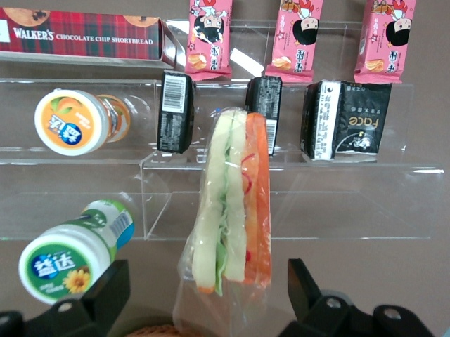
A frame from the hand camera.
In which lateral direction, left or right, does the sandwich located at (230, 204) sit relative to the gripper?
To line up with the sandwich located at (230, 204), the gripper must shift right.
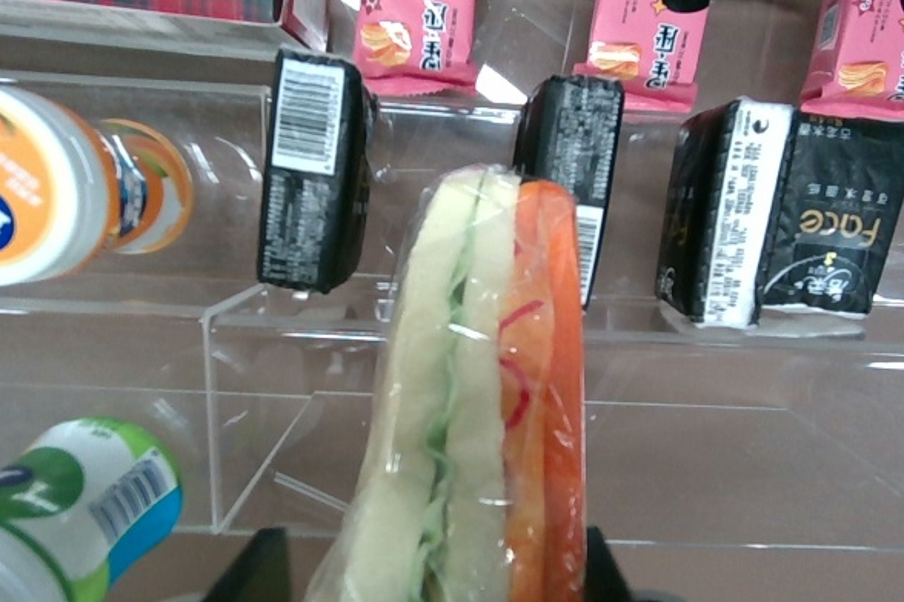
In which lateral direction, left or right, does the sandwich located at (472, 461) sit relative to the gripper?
To line up with the sandwich located at (472, 461), the gripper must shift right.
